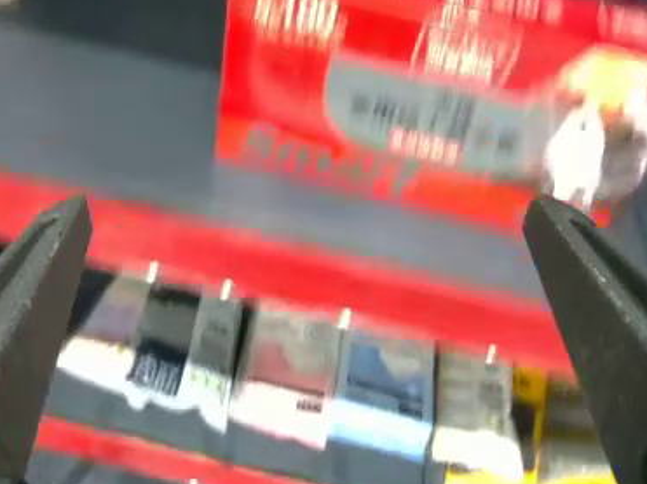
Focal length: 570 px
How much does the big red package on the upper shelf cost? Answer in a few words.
Can't tell from the photo.

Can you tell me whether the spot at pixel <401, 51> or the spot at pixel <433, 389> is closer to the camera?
The spot at pixel <401, 51>

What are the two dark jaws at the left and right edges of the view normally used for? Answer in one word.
Gripping

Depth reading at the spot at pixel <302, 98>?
31.3 cm

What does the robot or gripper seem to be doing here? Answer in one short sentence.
It seems to be reaching toward packaged goods on a store-like shelf, perhaps to pick or place one.

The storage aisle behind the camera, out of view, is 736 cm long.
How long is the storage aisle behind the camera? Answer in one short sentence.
The storage aisle behind the camera is 736 cm long.

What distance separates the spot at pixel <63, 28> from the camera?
41.0 cm

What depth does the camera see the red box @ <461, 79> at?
29.4 cm

